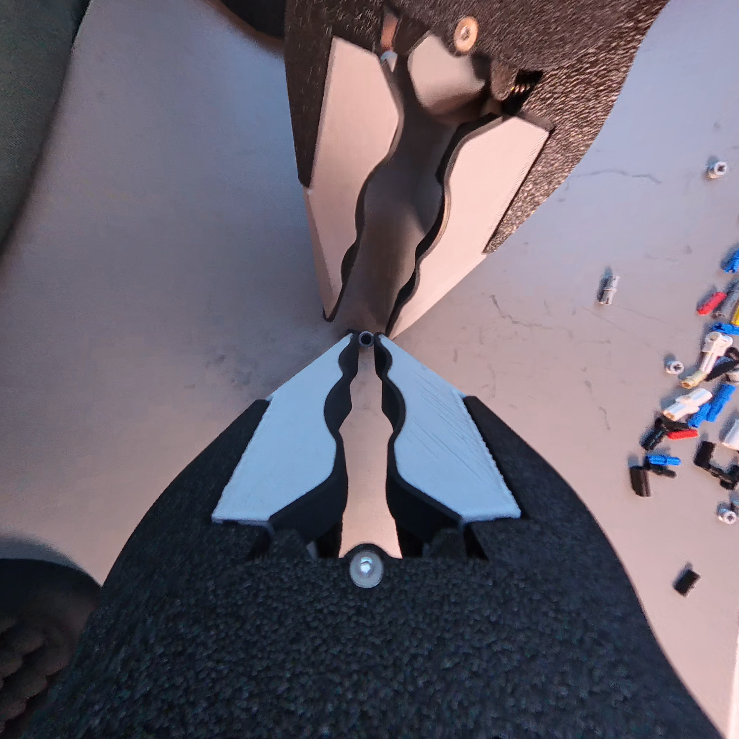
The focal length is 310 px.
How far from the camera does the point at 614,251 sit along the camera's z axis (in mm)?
178

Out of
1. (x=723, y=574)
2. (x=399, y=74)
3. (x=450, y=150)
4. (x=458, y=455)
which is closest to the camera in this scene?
(x=458, y=455)

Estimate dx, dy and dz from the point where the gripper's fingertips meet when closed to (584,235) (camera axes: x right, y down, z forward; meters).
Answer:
(0.123, -0.062, 0.025)

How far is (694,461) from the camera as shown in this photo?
0.604 feet

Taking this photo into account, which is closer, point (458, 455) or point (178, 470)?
point (458, 455)

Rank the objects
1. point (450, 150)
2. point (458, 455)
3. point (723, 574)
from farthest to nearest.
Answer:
point (723, 574) → point (450, 150) → point (458, 455)

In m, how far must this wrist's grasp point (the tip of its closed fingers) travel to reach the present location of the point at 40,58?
0.214

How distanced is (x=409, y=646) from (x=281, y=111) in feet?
0.742

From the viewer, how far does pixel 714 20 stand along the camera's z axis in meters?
0.174

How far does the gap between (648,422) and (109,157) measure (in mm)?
339

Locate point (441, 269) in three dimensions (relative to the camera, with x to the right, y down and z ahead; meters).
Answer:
(0.030, -0.042, 0.131)

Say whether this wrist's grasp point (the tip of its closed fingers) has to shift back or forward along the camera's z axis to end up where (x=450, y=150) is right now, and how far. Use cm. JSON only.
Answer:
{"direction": "back", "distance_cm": 4.6}

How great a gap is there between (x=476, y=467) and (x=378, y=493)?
119 millimetres

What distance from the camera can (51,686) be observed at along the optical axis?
0.160 meters

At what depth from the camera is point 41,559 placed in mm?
175

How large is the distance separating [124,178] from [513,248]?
0.717ft

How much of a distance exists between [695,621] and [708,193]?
25.4cm

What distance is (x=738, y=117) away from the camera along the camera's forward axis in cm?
17.7

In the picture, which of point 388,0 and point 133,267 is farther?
point 133,267

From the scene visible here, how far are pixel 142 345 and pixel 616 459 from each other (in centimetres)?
28.1

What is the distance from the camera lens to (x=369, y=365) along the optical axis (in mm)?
178

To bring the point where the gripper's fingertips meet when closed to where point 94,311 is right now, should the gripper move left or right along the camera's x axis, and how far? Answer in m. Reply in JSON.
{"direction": "left", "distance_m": 0.152}

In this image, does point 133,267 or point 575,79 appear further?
point 133,267

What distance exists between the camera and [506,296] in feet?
0.584

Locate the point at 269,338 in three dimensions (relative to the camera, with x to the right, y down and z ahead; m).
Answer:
(-0.056, -0.018, 0.175)

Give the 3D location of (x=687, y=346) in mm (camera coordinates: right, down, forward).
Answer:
(187, -13, 182)

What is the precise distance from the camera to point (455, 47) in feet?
0.274
